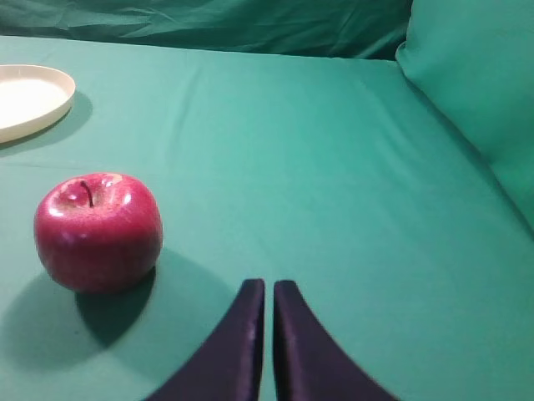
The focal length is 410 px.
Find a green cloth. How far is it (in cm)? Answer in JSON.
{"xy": [465, 53], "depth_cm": 44.4}
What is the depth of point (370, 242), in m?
0.332
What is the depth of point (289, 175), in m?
0.401
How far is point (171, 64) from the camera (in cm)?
61.5
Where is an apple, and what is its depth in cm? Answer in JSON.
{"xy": [98, 229], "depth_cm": 24.1}
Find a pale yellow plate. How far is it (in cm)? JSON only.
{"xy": [36, 92], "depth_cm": 51.3}
